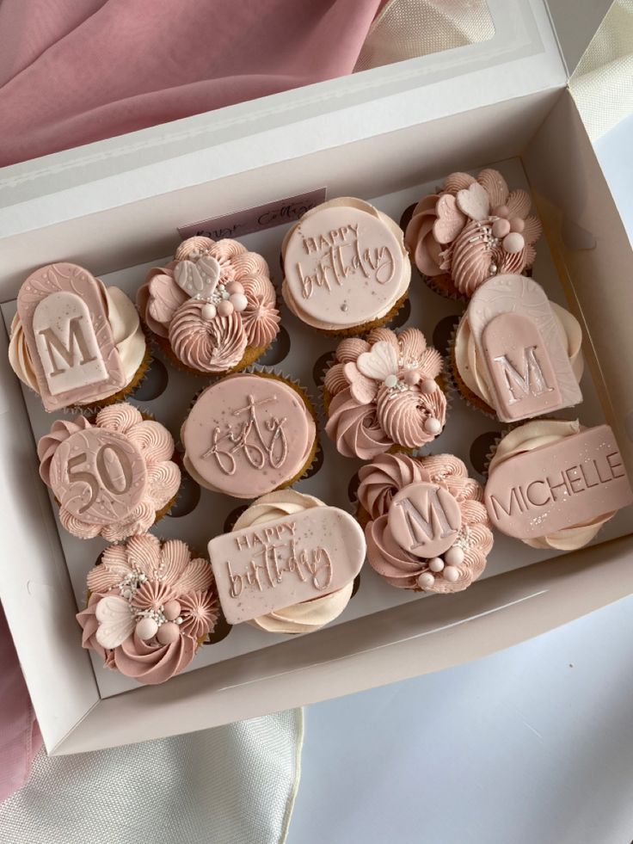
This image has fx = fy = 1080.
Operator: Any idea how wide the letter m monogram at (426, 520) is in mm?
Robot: Just about 24 millimetres.
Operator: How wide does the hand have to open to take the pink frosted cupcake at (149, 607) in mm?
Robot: Approximately 71 millimetres.
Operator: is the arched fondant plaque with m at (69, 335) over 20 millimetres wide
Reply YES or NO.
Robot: YES.
